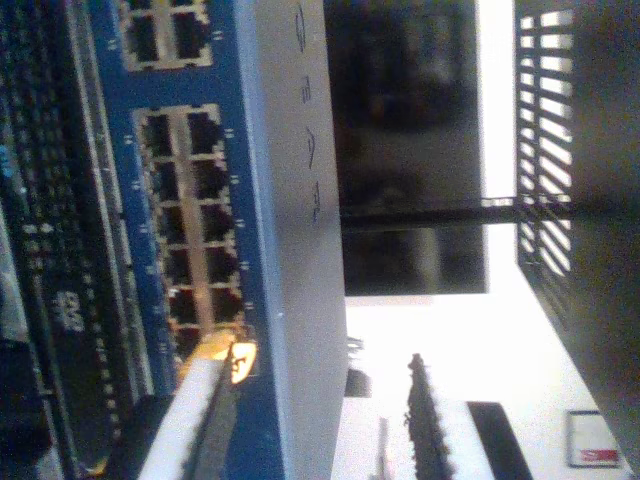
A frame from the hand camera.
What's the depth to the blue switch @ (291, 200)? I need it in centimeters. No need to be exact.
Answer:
~23cm.
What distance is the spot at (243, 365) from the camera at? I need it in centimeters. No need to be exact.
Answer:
~20cm.
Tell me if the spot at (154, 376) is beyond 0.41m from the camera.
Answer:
Nope.
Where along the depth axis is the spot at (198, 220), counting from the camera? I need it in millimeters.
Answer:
~191mm.
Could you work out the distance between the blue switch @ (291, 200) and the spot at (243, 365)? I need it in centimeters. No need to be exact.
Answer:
~6cm.
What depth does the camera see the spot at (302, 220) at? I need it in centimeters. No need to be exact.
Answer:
~25cm.
